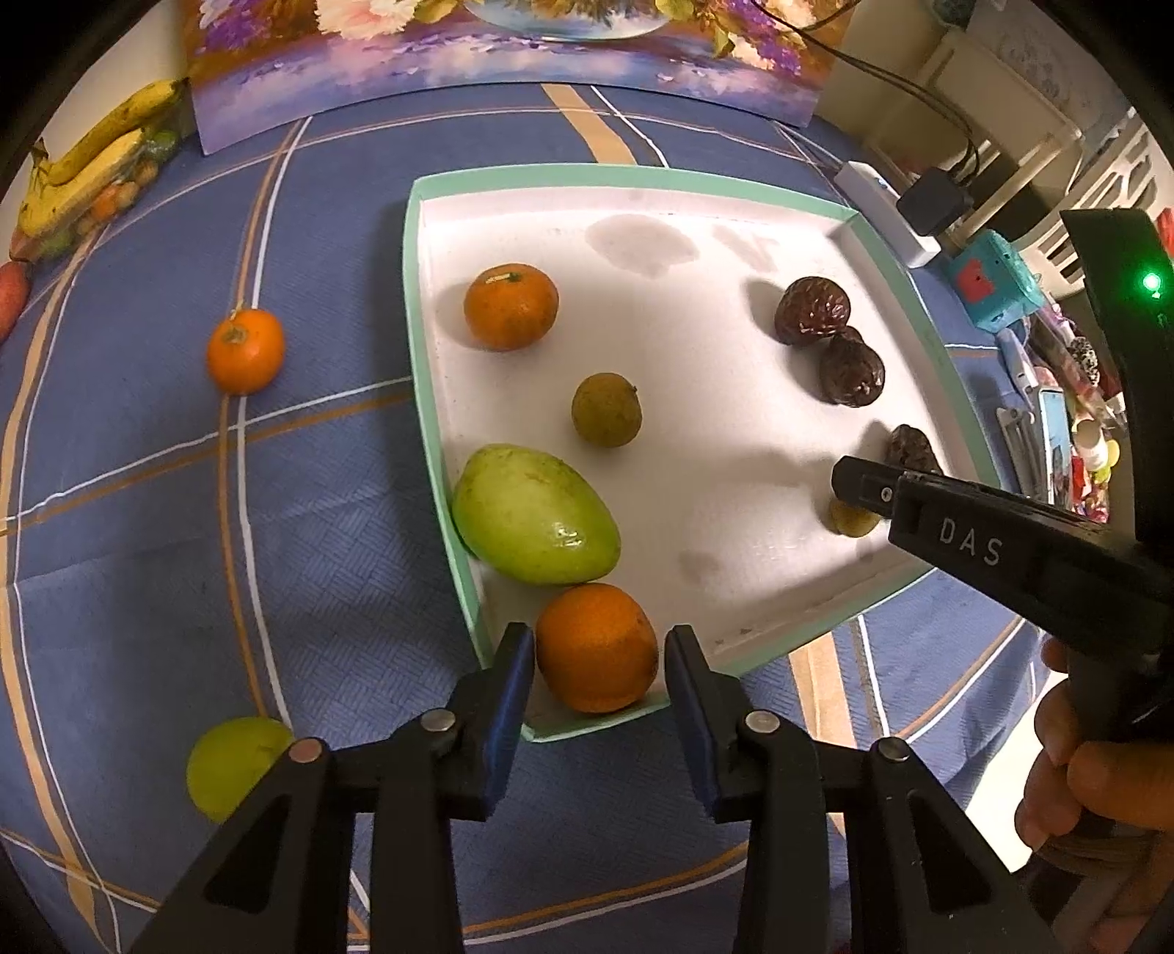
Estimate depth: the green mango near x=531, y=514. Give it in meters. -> 0.119 meters
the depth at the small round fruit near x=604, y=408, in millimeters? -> 146 millimeters
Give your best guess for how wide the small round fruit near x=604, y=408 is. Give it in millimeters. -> 24 millimeters
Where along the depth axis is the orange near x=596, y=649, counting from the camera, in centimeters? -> 11.1 centimeters
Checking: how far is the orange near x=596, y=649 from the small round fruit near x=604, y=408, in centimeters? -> 7.8 centimeters
